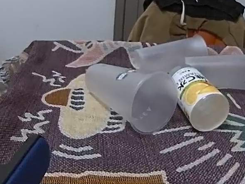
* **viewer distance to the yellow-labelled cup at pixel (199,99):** 34 centimeters.
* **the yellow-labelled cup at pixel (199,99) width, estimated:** 6 centimeters.
